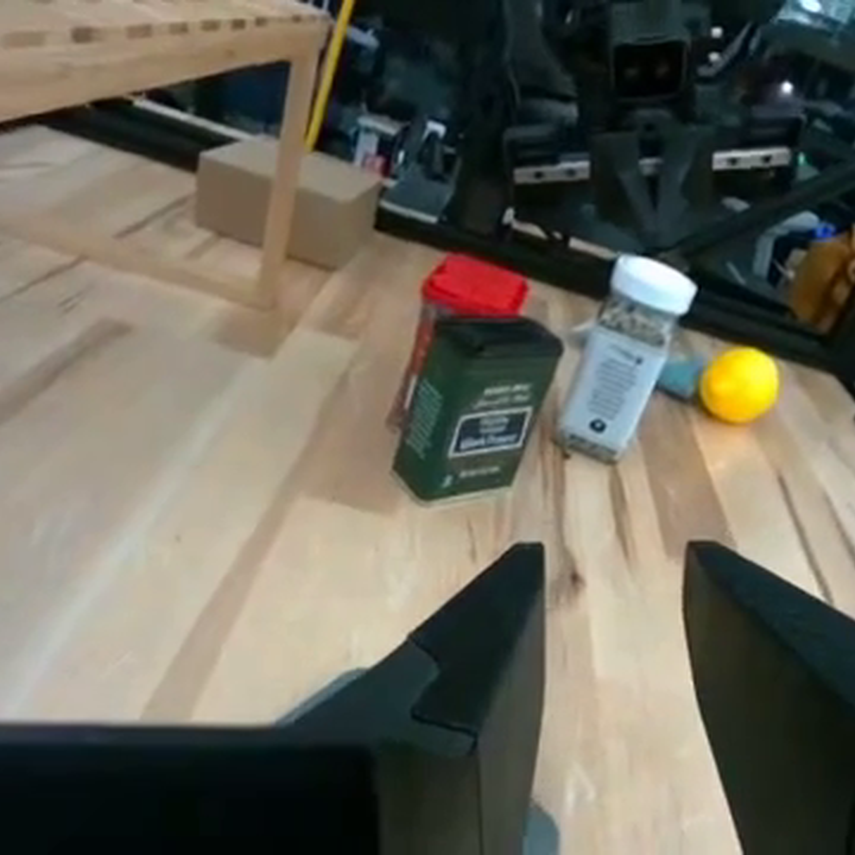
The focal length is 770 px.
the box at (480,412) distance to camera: 34.8 cm.
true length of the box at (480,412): 9.1 cm.
